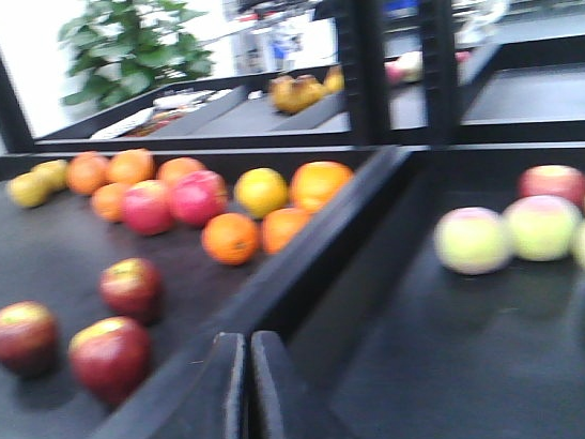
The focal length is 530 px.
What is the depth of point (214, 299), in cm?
68.7
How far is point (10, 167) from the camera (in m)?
1.48
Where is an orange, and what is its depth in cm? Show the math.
Location: (230, 238)
Edge pixels: (201, 239), (258, 239)
Span in pixels = 258 - 201 = 57 px
Real span ≈ 8.2 cm
Depth = focal length * real span / span in pixels = 530 * 8.2 / 57 = 76.2 cm
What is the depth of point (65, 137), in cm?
169.9
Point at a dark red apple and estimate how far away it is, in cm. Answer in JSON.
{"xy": [109, 353], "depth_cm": 49.8}
